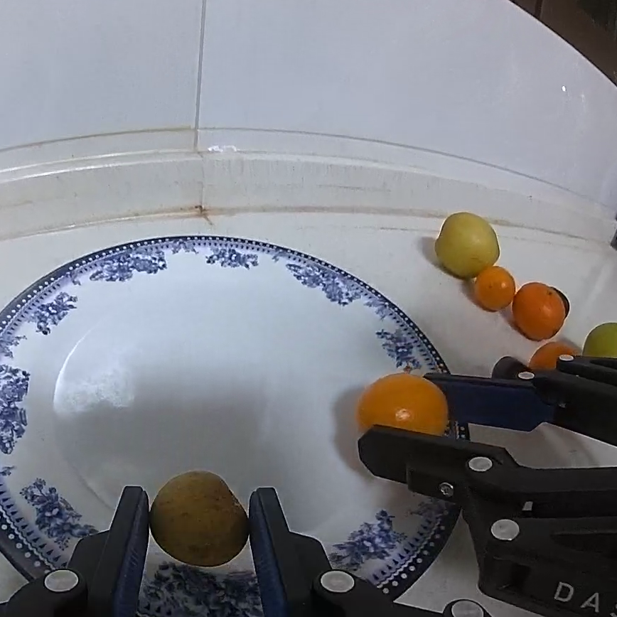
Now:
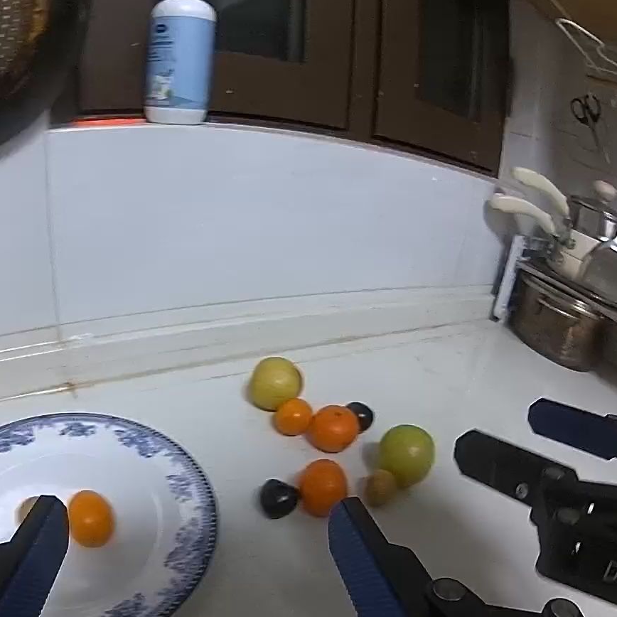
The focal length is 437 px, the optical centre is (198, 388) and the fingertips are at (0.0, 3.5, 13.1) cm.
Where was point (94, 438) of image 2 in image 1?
[258, 271]
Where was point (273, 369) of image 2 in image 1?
[471, 225]
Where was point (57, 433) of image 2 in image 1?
[201, 260]
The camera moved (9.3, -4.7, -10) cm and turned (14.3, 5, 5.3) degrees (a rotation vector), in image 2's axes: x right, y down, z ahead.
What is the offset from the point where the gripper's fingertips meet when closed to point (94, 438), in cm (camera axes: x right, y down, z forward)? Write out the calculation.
In image 1: (258, 271)
Lens distortion: small
Without the rotation = (258, 271) rotated by (-14.3, -5, -5.3) degrees = (212, 380)
Parallax in x = 212 - 94 = 118 px
Pixels from centre = 212 - 198 = 14 px
Depth = (focal length × move right - pixels from centre × move ahead) / parallax = (437 × 9.3 - 14 × (-10)) / 118 = (4064.1 - (-140)) / 118 = 4204.1 / 118 = 35.6 cm
Right of the camera = (x - centre x) × depth / focal length = (94 - 198) × 35.6 / 437 = -8.5 cm
Down from the camera = (y - centre y) × depth / focal length = (438 - 388) × 35.6 / 437 = 4.1 cm
Offset = (right, down, depth) - fingertips = (-8.5, 4.1, 35.6) - (0.0, 3.5, 13.1) = (-8.5, 0.6, 22.5) cm
Would the fingertips close on that exact spot? no
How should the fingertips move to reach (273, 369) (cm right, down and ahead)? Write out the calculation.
In image 1: (471, 225)
Lens distortion: too large to triangulate
Depth by eye ≈ 38.5 cm
Right of the camera = (x - centre x) × depth / focal length = (273 - 198) × 38.5 / 437 = 6.6 cm
Down from the camera = (y - centre y) × depth / focal length = (369 - 388) × 38.5 / 437 = -1.7 cm
Offset = (right, down, depth) - fingertips = (6.6, -1.7, 38.5) - (0.0, 3.5, 13.1) = (6.6, -5.2, 25.4) cm
Would the fingertips close on that exact spot? no
